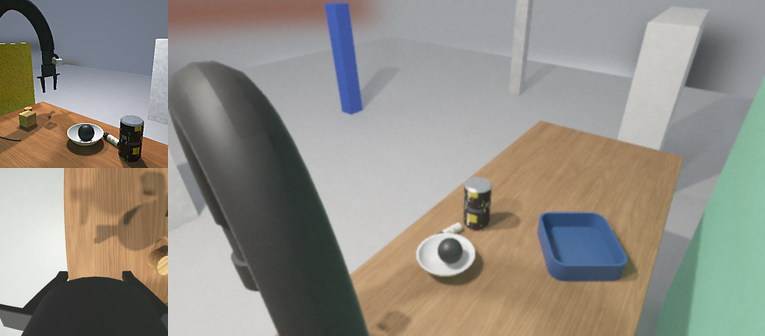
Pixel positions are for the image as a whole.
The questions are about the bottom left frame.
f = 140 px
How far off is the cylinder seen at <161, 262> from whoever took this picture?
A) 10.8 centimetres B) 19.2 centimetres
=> B)
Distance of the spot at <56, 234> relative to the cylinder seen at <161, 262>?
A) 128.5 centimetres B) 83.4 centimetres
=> B)
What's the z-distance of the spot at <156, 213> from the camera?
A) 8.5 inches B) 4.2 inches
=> A)
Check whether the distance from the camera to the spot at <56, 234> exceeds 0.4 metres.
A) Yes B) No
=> A)
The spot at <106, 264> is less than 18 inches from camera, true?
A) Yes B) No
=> A)
